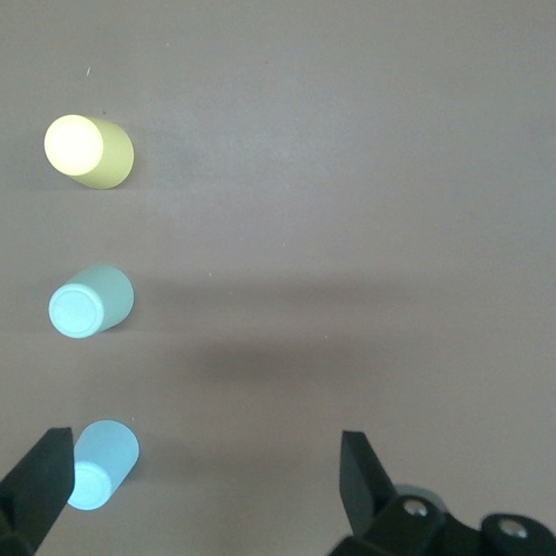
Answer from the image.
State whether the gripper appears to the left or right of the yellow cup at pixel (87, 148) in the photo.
right

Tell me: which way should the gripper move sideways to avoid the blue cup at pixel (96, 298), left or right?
right

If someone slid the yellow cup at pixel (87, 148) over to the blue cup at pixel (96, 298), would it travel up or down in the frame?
down

